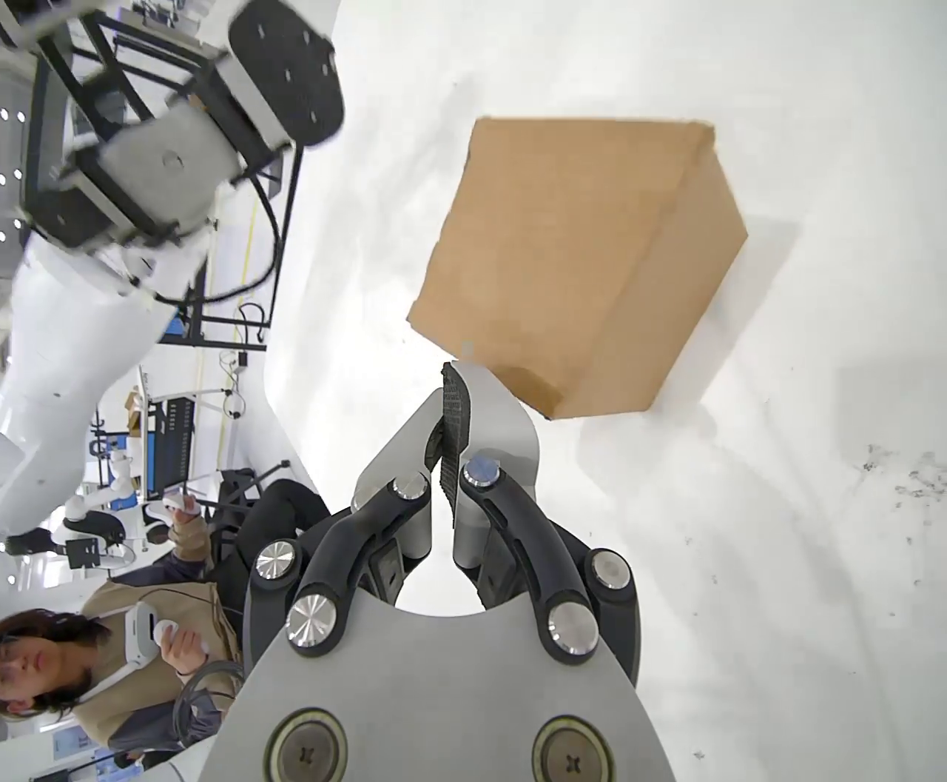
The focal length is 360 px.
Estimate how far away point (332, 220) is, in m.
0.41
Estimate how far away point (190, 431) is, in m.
2.50
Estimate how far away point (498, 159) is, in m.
0.12
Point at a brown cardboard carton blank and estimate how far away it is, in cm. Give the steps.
Position in the image: (587, 245)
Edges: (532, 405), (631, 122)
Size in pixels = sqrt((631 - 532)^2 + (405 - 122)^2) = 300 px
Actual size ≈ 8.4 cm
Distance from the camera = focal length * actual size / size in pixels = 360 * 8.4 / 300 = 10.1 cm
